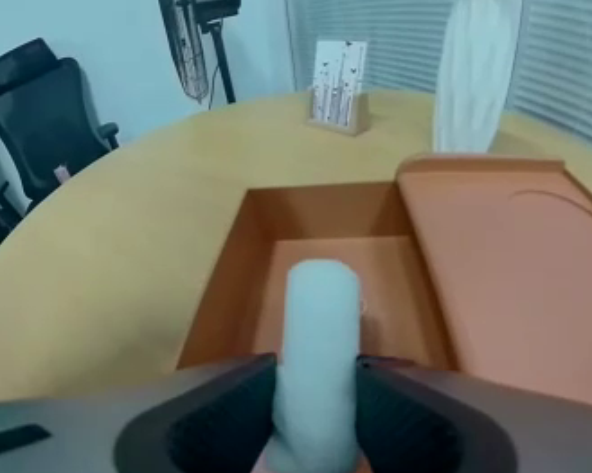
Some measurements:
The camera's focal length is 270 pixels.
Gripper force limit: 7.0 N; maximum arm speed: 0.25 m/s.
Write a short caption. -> A gripper holding a pale cylinder above an open box on a table.
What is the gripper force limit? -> The gripper force limit is 7.0 N.
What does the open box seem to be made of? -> It looks like it is made of cardboard or stiff paperboard.
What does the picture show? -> A gripper holds a pale, rounded cylindrical object over an open orange-brown box on a round yellowish table, with an office chair and window blinds behind.
Depth check: which is nearer the camera, the point near (322, 344) or the point at (137, 94)? Use a full sentence. -> Between the point near (322, 344) and the point at (137, 94), the one closer to the camera is the point near (322, 344).
Give me the depth of the point at (434, 146). [metres] Use a full sentence. -> Along the camera's viewing axis, the point at (434, 146) is 0.290 m out.
